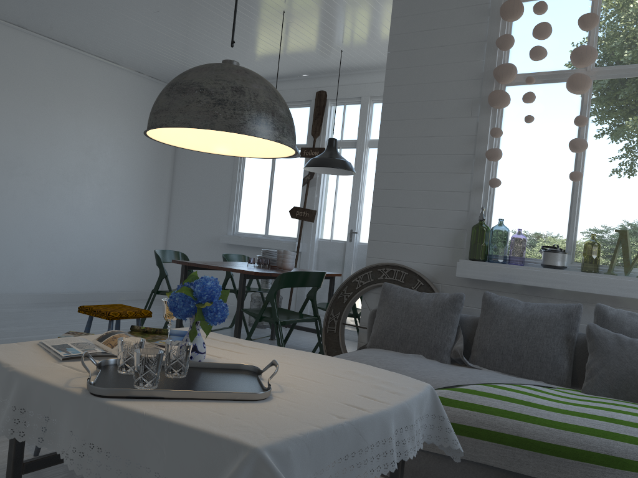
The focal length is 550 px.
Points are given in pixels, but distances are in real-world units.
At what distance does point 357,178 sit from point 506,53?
11.4 ft

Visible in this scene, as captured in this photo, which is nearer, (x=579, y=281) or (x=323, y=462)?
(x=323, y=462)

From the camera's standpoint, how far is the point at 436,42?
4.53 metres

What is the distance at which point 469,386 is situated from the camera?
3.05m

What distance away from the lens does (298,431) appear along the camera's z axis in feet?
5.04

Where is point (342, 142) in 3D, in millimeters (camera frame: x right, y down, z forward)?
(330, -1501, 7799)

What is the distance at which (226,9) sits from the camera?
600 cm

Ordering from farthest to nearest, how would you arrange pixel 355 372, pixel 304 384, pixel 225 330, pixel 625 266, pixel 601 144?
1. pixel 225 330
2. pixel 601 144
3. pixel 625 266
4. pixel 355 372
5. pixel 304 384

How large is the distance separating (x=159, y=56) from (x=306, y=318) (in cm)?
499

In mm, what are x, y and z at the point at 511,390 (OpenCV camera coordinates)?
(1046, 771, 3006)

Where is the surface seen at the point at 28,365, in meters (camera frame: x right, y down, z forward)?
(-1.01, 0.41, 1.93)

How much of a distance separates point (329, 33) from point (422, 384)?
5.18 metres

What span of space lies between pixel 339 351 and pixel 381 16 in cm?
352

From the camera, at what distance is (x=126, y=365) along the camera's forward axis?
1.89 meters

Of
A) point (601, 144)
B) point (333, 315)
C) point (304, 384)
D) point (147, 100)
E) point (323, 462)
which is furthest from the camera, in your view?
point (147, 100)

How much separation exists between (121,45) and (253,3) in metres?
2.70

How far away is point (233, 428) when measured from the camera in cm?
150

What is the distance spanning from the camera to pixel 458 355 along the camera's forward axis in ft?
11.9

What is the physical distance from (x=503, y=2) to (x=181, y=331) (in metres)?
3.49

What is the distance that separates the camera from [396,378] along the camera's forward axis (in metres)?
2.29

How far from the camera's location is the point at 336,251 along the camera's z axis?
7766 mm

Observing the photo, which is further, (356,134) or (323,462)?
(356,134)

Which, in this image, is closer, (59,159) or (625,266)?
(625,266)
